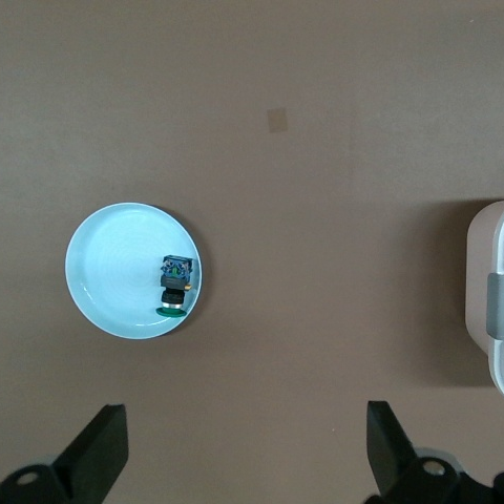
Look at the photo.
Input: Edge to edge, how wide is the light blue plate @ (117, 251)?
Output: 7.2 inches
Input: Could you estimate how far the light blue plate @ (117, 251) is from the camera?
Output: 21.7 inches
